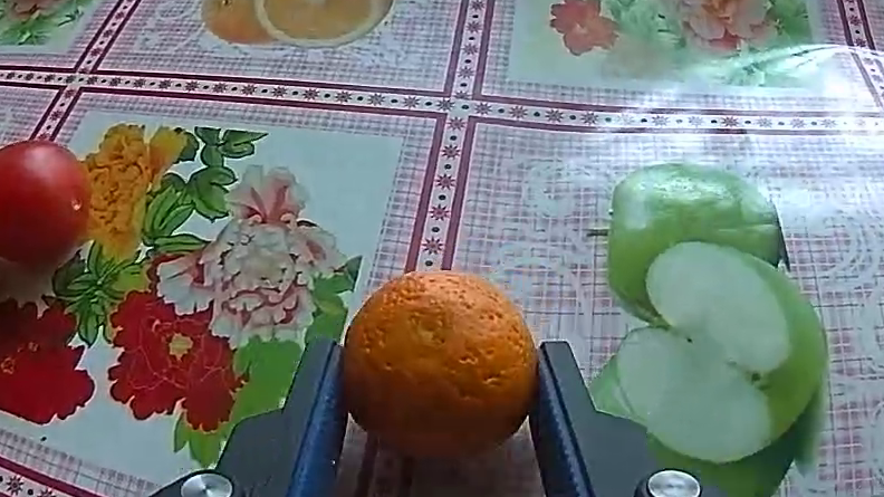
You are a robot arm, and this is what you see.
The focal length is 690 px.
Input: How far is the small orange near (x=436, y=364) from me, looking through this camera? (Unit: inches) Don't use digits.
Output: Four inches.
